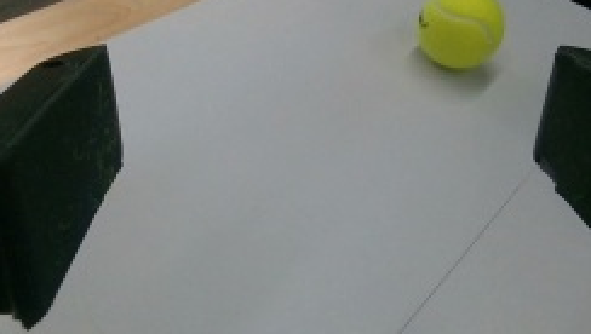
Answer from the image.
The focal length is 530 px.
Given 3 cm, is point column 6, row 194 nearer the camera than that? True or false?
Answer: false
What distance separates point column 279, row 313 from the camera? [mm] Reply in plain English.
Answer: Measured from the camera, point column 279, row 313 is 272 mm away.
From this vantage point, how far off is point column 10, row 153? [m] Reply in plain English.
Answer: The z-distance from the camera to point column 10, row 153 is 0.068 m.
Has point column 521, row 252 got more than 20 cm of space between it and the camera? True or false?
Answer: true
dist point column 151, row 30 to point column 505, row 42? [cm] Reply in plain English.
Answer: distance from point column 151, row 30 to point column 505, row 42 is roughly 30.8 cm
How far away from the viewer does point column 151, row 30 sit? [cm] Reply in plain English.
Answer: Seen from the camera, point column 151, row 30 lies at a depth of 41.7 cm.
